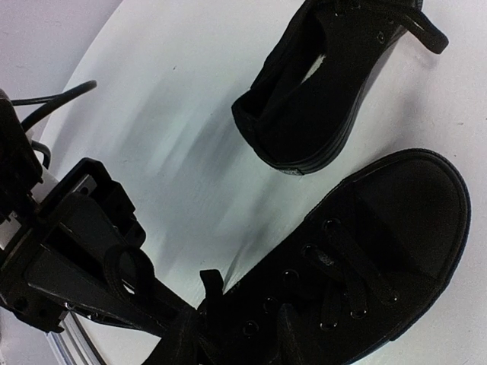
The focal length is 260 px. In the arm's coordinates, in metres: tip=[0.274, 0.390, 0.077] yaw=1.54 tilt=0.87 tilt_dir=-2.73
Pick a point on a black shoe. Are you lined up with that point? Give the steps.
Black shoe: pixel (370, 258)
Going straight down, the gripper lands at: (271, 302)
Gap right in the image ≈ 0.049 m
Gap up in the image ≈ 0.020 m
Image right, in the arm's axes = (cos(yaw), sin(yaw)) = (cos(1.54), sin(1.54)) = (0.031, 1.000)
Image up, in the arm's axes = (-sin(yaw), cos(yaw)) = (-1.000, 0.031)
Move = gap right · image right + gap up · image up = 0.049 · (0.031, 1.000) + 0.020 · (-1.000, 0.031) = (-0.018, 0.050) m
New position = tip + move = (0.274, 0.390) + (-0.018, 0.050) = (0.256, 0.440) m
Length of the move = √((-0.018)² + 0.050²) = 0.053 m
Lined up (within 0.02 m)? 0.053 ≥ 0.02, so no
